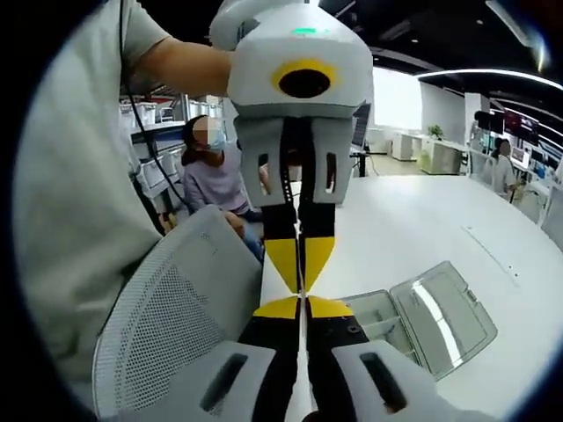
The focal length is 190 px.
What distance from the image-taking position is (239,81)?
0.071 meters

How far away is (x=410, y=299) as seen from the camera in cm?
21.3

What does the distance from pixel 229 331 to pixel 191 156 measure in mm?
895

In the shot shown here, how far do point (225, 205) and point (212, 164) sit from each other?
0.270 m

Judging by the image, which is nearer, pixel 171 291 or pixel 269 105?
pixel 269 105

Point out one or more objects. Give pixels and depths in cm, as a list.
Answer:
- divider (381,329): 19.5 cm
- seated person (211,180): 93.5 cm

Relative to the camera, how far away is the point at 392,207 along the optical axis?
0.547 metres

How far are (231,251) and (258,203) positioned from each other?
0.227 meters

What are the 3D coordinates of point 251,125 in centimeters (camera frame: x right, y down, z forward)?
(-2.9, -5.9, 11.1)

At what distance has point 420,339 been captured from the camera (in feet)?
0.507

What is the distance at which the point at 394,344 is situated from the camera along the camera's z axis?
0.181 m

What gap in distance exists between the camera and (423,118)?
11.438 feet

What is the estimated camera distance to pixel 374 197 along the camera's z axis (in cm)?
62.2

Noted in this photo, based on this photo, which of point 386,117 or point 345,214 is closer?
point 345,214

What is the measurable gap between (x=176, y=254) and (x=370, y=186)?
2.320 feet

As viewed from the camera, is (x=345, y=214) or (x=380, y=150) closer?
(x=345, y=214)

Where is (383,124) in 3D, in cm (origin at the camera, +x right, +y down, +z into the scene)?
(218.5, -220.4, 381.3)

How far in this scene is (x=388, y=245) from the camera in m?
0.388
